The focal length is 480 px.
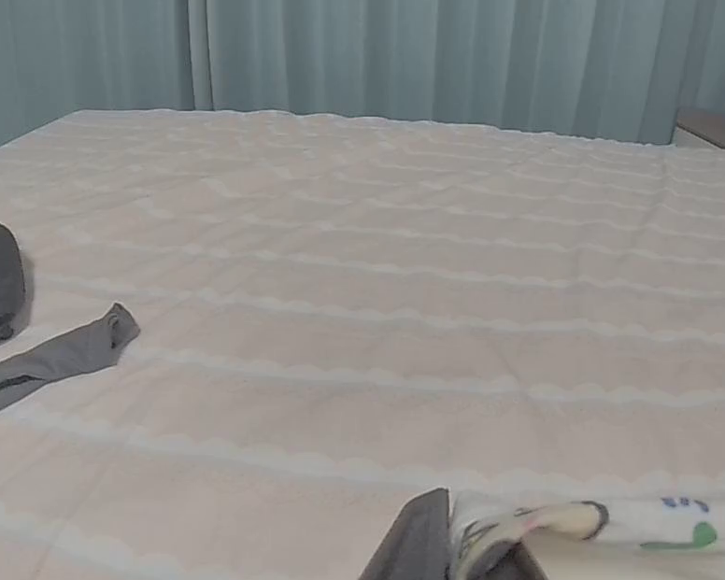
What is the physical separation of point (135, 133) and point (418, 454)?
86.6cm

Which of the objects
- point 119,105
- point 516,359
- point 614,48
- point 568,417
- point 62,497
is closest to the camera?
point 62,497

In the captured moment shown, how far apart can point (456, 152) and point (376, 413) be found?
0.584 meters

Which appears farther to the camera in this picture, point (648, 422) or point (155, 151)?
point (155, 151)

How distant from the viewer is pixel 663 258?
1.525 ft

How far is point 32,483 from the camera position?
0.823ft

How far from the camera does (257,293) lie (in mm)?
420

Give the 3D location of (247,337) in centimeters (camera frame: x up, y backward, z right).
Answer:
(-3.6, -36.9, -8.8)

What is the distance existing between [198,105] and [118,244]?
33.74 inches

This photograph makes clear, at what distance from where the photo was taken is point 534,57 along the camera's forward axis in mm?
1117

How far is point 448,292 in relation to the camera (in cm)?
41.7

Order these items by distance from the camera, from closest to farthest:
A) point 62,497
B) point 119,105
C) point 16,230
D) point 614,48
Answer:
point 62,497, point 16,230, point 614,48, point 119,105

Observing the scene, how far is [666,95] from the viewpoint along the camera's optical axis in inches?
45.97

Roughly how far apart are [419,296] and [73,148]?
0.741 m

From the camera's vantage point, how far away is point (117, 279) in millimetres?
439

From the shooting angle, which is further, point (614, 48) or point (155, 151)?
point (614, 48)

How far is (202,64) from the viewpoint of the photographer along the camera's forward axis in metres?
1.164

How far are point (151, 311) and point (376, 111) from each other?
3.258 ft

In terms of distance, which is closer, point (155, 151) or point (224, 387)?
point (224, 387)

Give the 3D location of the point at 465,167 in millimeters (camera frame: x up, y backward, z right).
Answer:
(186, -707, 154)

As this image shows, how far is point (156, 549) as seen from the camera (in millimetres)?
223

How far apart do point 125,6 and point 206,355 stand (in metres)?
1.211

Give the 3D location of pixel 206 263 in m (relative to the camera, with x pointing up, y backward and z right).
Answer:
(0.024, -0.463, -0.151)
